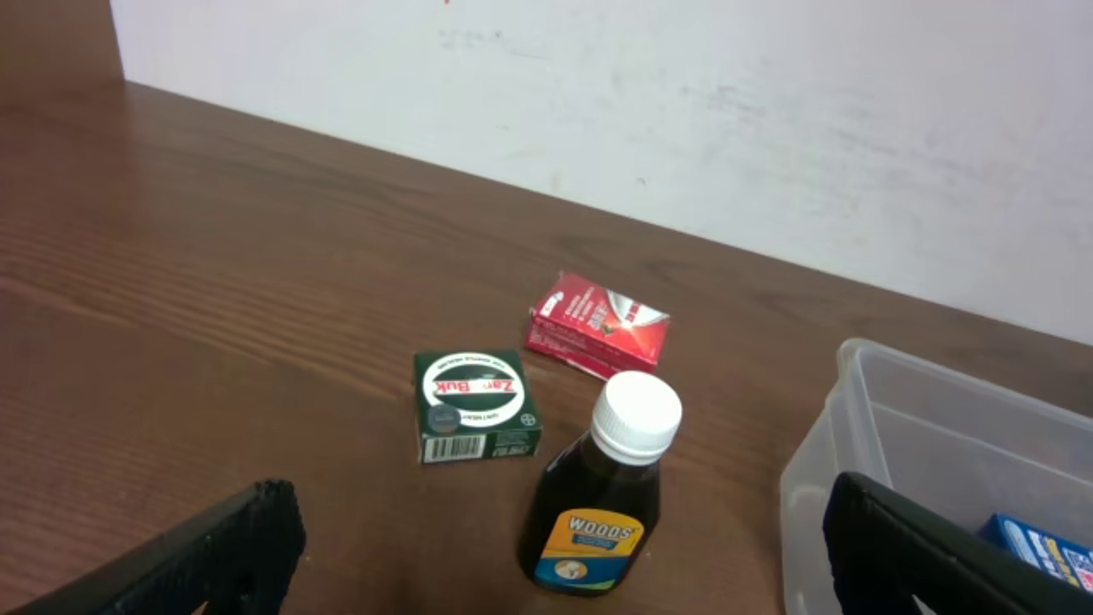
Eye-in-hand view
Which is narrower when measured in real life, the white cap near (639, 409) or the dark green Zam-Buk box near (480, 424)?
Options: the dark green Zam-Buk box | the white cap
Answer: the white cap
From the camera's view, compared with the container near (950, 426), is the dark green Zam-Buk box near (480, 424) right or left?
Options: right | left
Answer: left
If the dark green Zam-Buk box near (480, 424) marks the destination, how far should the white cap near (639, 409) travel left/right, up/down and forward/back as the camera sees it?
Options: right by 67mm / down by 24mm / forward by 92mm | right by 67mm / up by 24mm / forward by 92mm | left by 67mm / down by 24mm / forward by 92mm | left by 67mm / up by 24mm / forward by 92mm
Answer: left by 67mm / down by 24mm / forward by 92mm
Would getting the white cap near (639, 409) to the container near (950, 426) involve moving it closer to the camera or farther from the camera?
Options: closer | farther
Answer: farther
